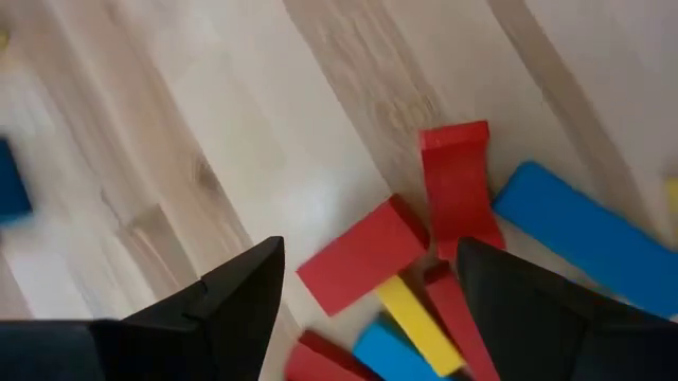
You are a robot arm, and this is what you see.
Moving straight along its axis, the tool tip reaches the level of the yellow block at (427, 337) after 1.6 inches.
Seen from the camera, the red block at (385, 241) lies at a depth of 6.5 inches.
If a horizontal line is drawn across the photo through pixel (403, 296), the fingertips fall above it.
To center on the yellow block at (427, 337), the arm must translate right.
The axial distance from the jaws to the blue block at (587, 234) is 1.9 inches.
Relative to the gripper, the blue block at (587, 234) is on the right.
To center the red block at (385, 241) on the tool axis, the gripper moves 0.4 inches right and 0.9 inches down.
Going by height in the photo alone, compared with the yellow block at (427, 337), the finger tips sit higher.
